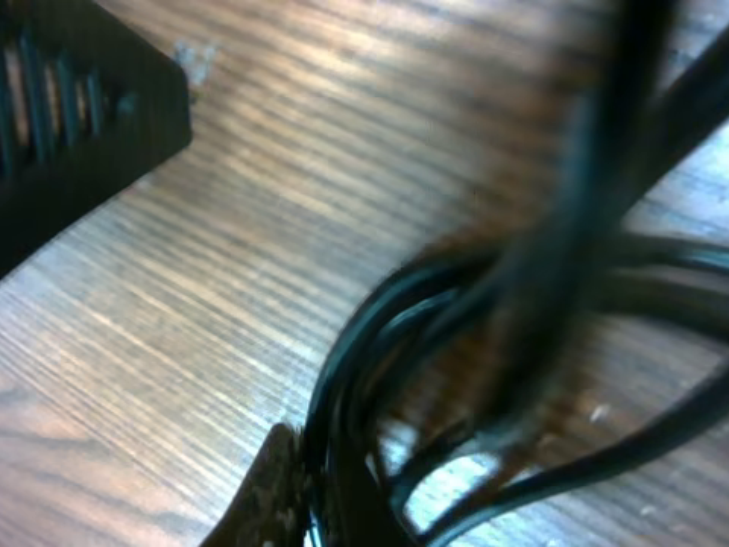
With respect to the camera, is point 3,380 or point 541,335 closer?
point 541,335

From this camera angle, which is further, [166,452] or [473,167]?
[166,452]

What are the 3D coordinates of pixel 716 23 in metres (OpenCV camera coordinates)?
(0.050, -0.036, 0.074)

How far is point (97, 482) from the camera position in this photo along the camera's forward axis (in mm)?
142

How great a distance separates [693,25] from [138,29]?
4.11 inches

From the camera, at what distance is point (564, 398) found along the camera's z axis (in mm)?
92

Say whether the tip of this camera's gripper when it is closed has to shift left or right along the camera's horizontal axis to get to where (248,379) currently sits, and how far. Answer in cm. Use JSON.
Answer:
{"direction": "left", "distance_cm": 2.0}

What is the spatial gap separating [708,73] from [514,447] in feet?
0.23

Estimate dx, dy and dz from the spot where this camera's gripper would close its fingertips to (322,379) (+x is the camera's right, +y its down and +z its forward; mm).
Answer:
(-1, -11, 12)

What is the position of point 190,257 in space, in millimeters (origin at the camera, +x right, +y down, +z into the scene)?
(-41, -4, 113)

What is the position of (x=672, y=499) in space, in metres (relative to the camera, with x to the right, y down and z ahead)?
(0.053, 0.039, 0.090)

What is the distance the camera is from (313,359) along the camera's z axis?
0.11 m

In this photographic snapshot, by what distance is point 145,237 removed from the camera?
11.7cm

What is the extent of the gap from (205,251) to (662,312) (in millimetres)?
90

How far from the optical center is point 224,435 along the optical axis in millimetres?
122

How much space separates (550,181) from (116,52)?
71 mm

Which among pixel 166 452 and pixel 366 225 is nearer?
pixel 366 225

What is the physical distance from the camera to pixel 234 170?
105 millimetres

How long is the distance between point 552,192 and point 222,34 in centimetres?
7.2

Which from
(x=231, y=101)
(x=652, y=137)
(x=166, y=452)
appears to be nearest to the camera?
(x=652, y=137)

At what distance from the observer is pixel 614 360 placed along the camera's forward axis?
0.09m

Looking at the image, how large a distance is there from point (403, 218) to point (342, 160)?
1.6 centimetres

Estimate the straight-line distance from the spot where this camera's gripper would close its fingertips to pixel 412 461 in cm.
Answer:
2.1

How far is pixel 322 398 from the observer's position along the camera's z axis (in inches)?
4.18

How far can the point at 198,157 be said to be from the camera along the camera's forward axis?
4.22 inches

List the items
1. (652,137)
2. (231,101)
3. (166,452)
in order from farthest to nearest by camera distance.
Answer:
1. (166,452)
2. (231,101)
3. (652,137)

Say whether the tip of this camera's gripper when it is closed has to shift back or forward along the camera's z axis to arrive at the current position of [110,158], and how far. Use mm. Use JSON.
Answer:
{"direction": "back", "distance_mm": 26}
